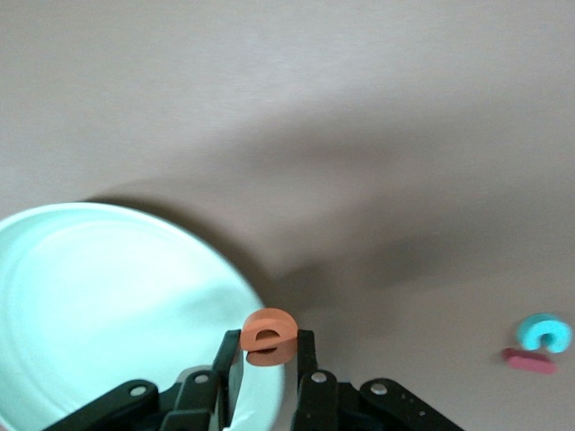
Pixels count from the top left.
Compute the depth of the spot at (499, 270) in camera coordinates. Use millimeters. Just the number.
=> 195
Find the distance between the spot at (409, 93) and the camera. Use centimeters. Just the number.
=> 17.1
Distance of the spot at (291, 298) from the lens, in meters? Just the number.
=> 0.209
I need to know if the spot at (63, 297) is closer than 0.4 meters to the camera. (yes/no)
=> Yes
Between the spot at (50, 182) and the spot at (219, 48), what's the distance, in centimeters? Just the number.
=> 12.4
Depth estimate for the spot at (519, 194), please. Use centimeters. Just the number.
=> 18.2
